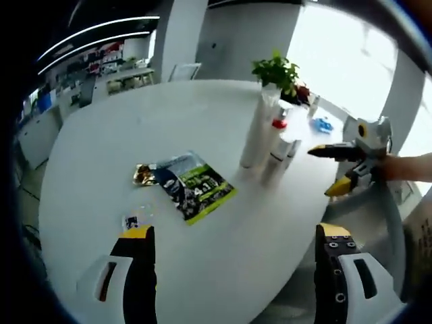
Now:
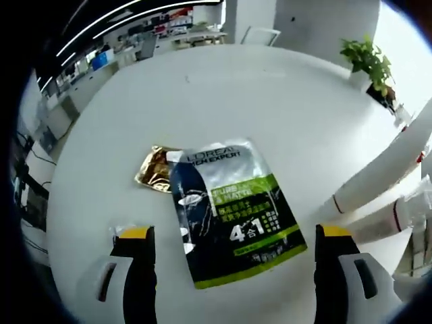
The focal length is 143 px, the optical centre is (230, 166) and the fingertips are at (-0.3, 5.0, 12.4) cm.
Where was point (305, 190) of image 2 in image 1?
[226, 166]
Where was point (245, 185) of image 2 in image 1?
[194, 170]
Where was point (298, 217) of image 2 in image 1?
[225, 177]
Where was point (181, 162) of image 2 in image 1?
[157, 168]
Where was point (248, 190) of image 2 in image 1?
[196, 172]
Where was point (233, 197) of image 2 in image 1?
[190, 176]
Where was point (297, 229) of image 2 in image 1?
[227, 183]
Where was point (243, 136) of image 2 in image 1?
[187, 150]
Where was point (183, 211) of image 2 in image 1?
[167, 189]
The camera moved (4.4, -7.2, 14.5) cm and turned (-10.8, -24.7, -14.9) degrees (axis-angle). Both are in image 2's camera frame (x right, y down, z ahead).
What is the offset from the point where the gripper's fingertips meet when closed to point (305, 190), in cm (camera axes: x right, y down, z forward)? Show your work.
Same point in image 1: (226, 166)
Lens distortion: large, but it mostly cancels out here
Corrected for the turn = (226, 166) rotated by (10.8, 24.7, 14.9) degrees = (295, 145)
Shift in y = 145 − 190 = -45 px
Pixels from centre = 145 − 166 = -21 px
Depth = (focal length × move down − pixels from centre × move ahead) / shift = (143 × (-7.2) − (-21) × 14.5) / (-45) = (-1029.6 − (-304.5)) / (-45) = -725.1 / (-45) = 16.1 cm
Right of the camera ≈ 9.4 cm
Down from the camera ≈ 3.0 cm
Offset = (right, down, depth) − fingertips = (9.4, 3.0, 16.1) − (-0.3, 5.0, 12.4) = (9.7, -2.0, 3.7) cm
Would closing now pinch that exact spot? no
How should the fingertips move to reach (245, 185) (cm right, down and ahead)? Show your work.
Same point in image 1: (194, 170)
Lens distortion: small
Corrected for the turn = (194, 170) rotated by (10.8, 24.7, 14.9) degrees = (260, 142)
Shift in y = 142 − 185 = -43 px
Pixels from centre = 142 − 166 = -24 px
Depth = (focal length × move down − pixels from centre × move ahead) / shift = (143 × (-7.2) − (-24) × 14.5) / (-43) = (-1029.6 − (-348)) / (-43) = -681.6 / (-43) = 15.9 cm
Right of the camera = (x − centre x) × depth / focal length = (245 − 230) × 15.9 / 143 = 1.7 cm
Down from the camera = (y − centre y) × depth / focal length = (185 − 166) × 15.9 / 143 = 2.1 cm
Offset = (right, down, depth) − fingertips = (1.7, 2.1, 15.9) − (-0.3, 5.0, 12.4) = (2.0, -2.9, 3.5) cm
Would closing now pinch that exact spot? no
